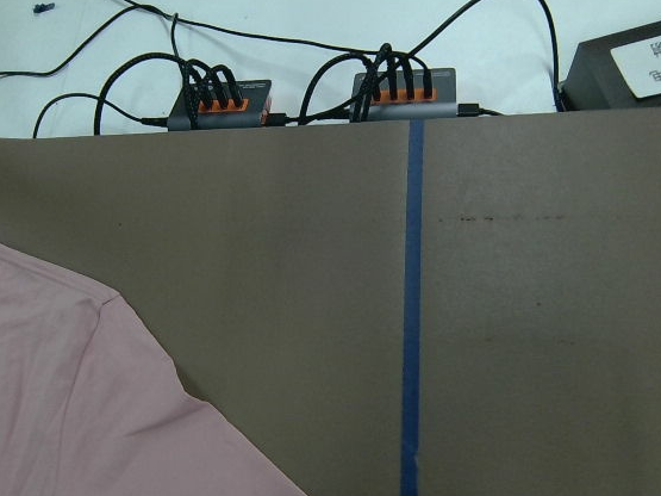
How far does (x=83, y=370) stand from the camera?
1.209ft

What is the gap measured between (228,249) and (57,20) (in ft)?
1.469

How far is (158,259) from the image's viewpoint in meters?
0.391

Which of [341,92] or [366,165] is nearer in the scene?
[366,165]

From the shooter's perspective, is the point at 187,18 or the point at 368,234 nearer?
the point at 368,234

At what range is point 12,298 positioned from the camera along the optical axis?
0.398 meters

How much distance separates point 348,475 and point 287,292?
4.70 inches

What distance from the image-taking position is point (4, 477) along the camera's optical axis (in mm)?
352

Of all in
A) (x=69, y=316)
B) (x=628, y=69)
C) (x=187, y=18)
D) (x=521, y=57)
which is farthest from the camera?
(x=187, y=18)

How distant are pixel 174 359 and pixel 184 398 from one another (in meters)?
0.028

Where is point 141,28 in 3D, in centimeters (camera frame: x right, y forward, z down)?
(-21.2, 61.8, -24.6)

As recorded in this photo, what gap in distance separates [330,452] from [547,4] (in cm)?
46.1

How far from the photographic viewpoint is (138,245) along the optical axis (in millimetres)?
398

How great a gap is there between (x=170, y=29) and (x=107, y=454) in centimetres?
45.8

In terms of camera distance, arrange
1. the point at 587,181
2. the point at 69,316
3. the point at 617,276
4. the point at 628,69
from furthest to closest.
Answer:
the point at 628,69 → the point at 69,316 → the point at 587,181 → the point at 617,276

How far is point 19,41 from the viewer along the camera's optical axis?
0.643 metres

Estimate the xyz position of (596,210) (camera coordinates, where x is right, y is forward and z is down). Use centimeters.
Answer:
(16.8, 35.1, -2.4)

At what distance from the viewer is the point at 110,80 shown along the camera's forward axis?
1.522ft

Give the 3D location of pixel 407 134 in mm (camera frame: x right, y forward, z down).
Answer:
(55, 394, -81)

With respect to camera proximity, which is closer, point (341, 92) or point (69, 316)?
point (69, 316)

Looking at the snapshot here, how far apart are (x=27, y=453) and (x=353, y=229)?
0.852ft

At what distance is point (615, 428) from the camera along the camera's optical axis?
1.001 ft

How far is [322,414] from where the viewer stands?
334 mm
